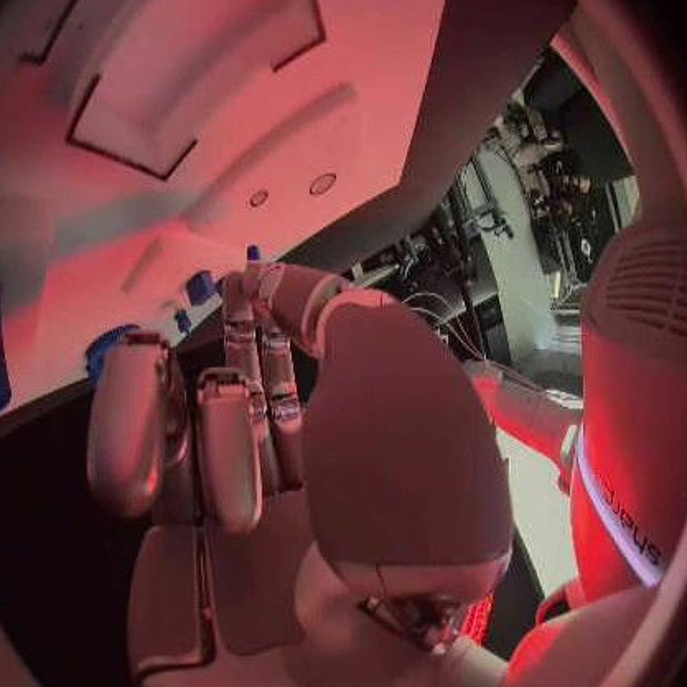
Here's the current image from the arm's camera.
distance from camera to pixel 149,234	87 millimeters.
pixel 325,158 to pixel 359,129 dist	27 millimeters.
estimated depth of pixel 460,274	566 millimeters.
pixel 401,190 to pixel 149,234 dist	273 millimeters.
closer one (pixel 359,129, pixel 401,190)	Pixel 359,129.
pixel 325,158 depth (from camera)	127 millimeters.
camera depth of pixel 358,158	148 millimeters.
